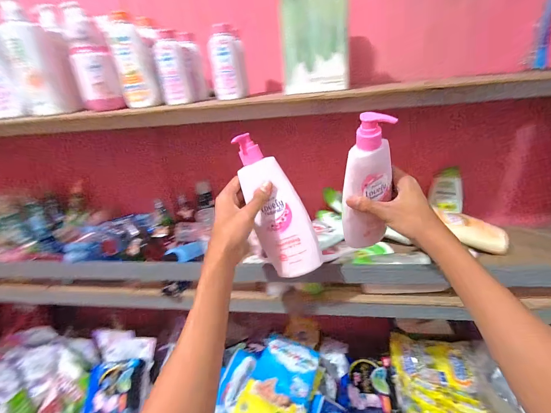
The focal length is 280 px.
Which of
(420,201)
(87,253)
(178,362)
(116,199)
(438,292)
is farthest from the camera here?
(116,199)

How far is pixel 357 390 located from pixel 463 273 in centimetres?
54.6

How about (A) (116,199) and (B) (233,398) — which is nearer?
(B) (233,398)

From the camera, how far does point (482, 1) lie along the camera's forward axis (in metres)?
0.573

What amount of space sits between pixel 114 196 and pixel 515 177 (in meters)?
1.166

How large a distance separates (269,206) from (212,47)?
30.8cm

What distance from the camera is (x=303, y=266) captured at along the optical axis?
423 millimetres

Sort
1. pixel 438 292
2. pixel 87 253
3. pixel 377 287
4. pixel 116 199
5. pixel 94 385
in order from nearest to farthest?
pixel 438 292 < pixel 377 287 < pixel 87 253 < pixel 94 385 < pixel 116 199

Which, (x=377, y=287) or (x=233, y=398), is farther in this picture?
(x=233, y=398)

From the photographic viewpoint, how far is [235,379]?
25.57 inches

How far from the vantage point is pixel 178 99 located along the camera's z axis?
52.8 cm

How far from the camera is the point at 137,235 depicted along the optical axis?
2.168 ft

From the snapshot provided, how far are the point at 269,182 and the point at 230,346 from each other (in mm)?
568

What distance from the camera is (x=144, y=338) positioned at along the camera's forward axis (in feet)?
2.695

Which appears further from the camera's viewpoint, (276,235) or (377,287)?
(377,287)

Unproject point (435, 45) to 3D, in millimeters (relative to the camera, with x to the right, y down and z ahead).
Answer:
(382, -385, 662)

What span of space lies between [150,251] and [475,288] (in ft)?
2.126

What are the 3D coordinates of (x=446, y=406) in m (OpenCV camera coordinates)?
(0.376, 0.441, 0.610)

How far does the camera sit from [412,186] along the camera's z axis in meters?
0.388

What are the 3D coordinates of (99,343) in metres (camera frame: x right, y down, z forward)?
(-0.502, 0.391, 0.791)

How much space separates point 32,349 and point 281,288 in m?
0.785

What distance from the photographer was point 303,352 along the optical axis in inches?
26.75

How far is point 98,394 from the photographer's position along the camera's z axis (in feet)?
2.152
